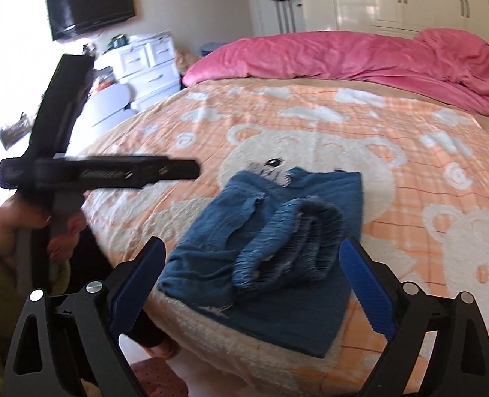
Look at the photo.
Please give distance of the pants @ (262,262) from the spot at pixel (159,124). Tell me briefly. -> Roughly 588 mm in a straight line.
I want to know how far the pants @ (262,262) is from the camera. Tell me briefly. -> Looks like 193 mm.
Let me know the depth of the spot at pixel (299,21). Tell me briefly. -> Roughly 2515 mm.
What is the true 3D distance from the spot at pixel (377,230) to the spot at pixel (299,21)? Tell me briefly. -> They're about 3456 mm apart.
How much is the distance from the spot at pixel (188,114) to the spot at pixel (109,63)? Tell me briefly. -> Approximately 1157 mm.
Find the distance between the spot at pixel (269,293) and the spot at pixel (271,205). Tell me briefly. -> About 96 mm.
